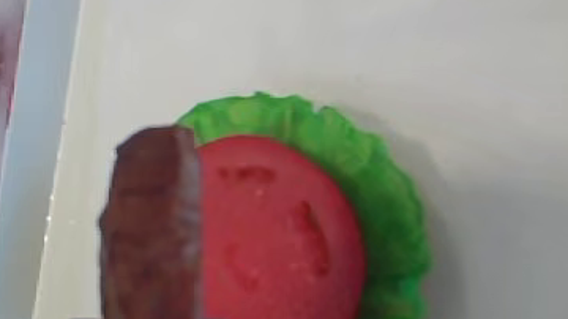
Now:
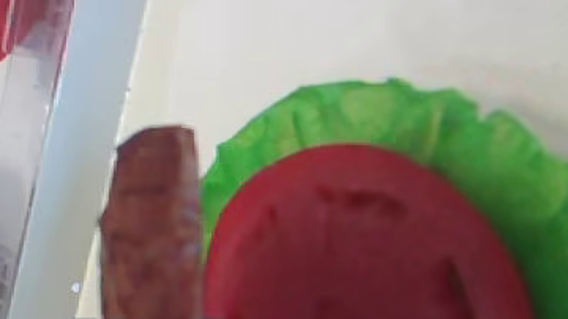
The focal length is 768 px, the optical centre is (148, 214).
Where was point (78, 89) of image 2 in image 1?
[24, 124]
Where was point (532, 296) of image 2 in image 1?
[358, 219]
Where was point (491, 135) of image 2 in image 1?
[323, 121]
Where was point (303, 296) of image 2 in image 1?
[214, 245]
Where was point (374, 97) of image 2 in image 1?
[248, 105]
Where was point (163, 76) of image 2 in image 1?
[91, 110]
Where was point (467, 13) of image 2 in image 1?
[303, 47]
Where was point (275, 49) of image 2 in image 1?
[176, 82]
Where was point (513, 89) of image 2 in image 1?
[337, 94]
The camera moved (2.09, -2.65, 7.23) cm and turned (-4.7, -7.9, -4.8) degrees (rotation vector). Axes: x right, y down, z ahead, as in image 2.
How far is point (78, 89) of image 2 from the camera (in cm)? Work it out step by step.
In image 1: (24, 124)
Lens distortion: small
Without the rotation = (24, 124) rotated by (4.7, 7.9, 4.8) degrees = (141, 55)
Parallax in x = 141 - 78 = 63 px
Pixels from centre = 141 - 148 = -7 px
Depth = (focal length * move right - pixels from centre * move ahead) / parallax = (768 * 2.09 - (-7) * 7.23) / 63 = (1605.12 - (-50.61)) / 63 = 1655.73 / 63 = 26.3 cm
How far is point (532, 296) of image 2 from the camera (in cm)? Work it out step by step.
In image 1: (358, 219)
Lens distortion: small
Without the rotation = (358, 219) rotated by (4.7, 7.9, 4.8) degrees = (479, 178)
Parallax in y = 178 - 296 = -118 px
Pixels from centre = 178 - 214 = -36 px
Depth = (focal length * move down - pixels from centre * move ahead) / parallax = (768 * (-2.65) - (-36) * 7.23) / (-118) = (-2035.2 - (-260.28)) / (-118) = -1774.92 / (-118) = 15.0 cm
